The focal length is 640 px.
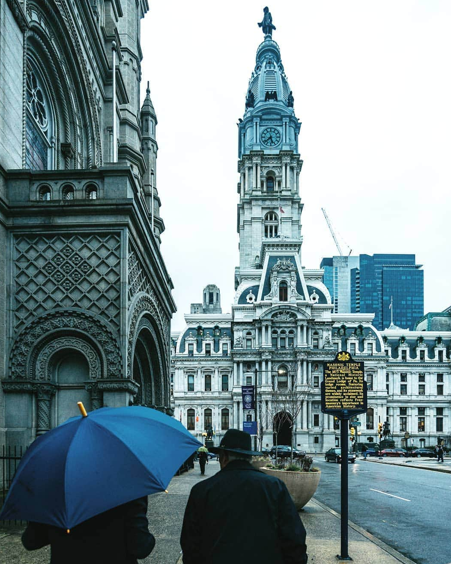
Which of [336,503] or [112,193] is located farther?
[336,503]

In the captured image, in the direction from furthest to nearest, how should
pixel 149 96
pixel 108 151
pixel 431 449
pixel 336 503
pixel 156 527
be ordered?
pixel 431 449
pixel 149 96
pixel 108 151
pixel 336 503
pixel 156 527

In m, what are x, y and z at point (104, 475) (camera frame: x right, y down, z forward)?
(-0.89, 1.42, 4.66)

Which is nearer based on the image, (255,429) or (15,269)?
(15,269)

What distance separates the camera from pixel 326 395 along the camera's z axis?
36.6 ft

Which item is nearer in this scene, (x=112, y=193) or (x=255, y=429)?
(x=112, y=193)

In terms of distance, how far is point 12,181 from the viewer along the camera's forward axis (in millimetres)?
16207

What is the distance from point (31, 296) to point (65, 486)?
12.0 metres

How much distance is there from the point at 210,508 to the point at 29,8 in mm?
18546

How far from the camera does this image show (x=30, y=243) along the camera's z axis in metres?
16.0

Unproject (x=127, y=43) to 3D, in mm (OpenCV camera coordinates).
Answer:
(-5160, -12572, 33434)

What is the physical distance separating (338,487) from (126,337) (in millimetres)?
14481

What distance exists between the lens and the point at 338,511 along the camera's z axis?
17.2 m

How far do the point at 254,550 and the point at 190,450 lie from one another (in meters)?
0.97

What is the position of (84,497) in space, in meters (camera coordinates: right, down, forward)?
(-1.01, 1.54, 4.55)

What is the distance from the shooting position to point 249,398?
39.4m

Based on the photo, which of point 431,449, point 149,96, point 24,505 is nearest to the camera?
point 24,505

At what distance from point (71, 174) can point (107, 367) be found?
508cm

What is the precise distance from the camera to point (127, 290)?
16.3m

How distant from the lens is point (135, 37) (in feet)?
114

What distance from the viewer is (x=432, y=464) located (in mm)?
48831

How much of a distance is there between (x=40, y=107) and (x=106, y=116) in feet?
16.7

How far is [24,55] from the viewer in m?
17.8
